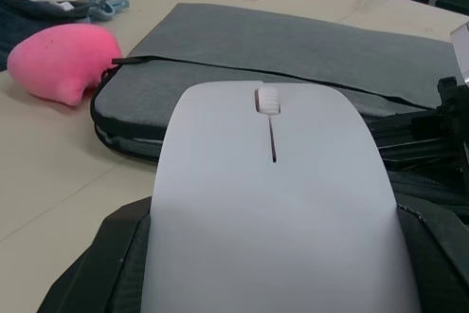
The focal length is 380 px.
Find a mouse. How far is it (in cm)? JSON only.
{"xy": [279, 295], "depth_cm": 7.2}
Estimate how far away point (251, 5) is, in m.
0.61
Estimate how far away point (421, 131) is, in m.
0.23
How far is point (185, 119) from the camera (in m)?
0.10
